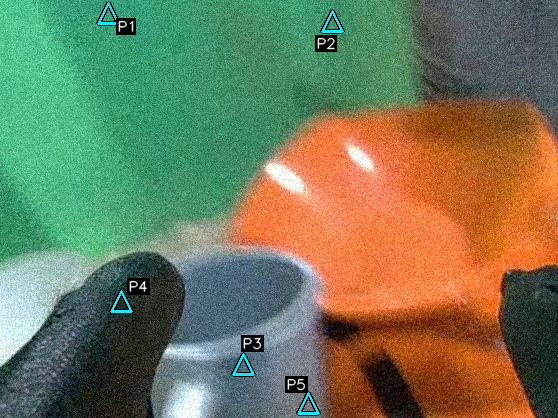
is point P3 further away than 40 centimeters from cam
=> No.
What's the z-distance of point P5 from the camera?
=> Roughly 20.4 centimeters.
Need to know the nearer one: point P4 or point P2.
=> Point P4.
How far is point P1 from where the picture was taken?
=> Roughly 36.3 centimeters.
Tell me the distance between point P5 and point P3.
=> Roughly 4.0 centimeters.
